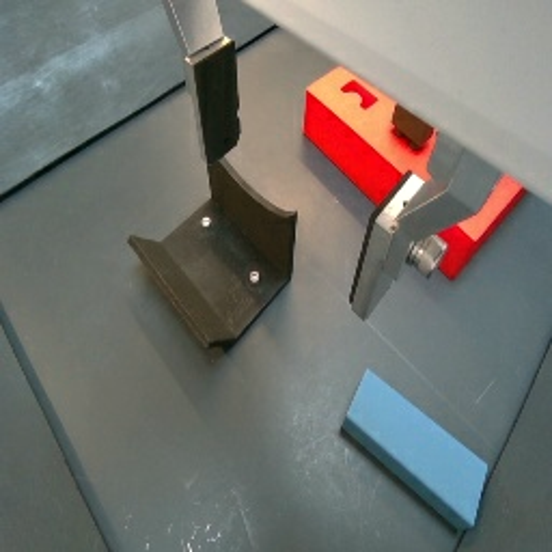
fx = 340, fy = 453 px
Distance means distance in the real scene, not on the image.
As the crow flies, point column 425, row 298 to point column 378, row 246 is 25.3 centimetres.
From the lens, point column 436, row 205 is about 9.5 centimetres away.
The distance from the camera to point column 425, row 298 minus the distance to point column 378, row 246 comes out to 22.2 centimetres.
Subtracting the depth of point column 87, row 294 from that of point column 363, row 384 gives -6.2 centimetres.
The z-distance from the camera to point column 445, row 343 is 31.5 centimetres.
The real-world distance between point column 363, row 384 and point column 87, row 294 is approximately 27.1 centimetres.
